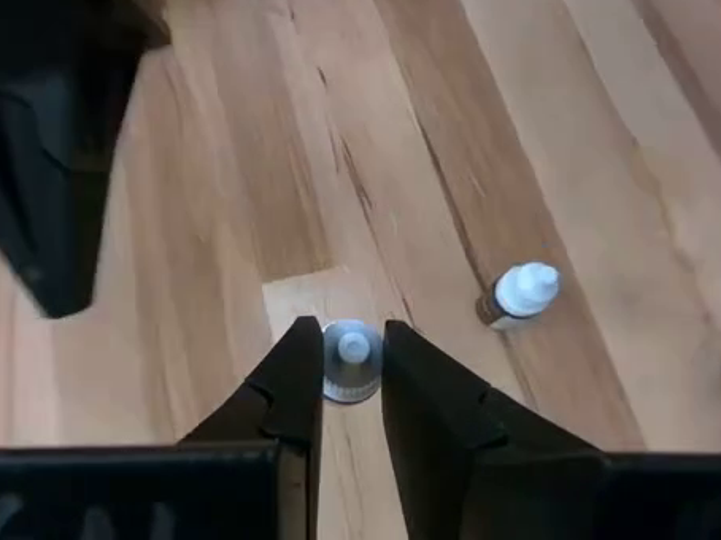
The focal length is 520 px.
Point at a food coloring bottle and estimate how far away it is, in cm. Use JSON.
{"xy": [353, 367], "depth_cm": 10.0}
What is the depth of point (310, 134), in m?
0.240
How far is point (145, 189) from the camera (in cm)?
23.0
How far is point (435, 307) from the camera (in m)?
0.214
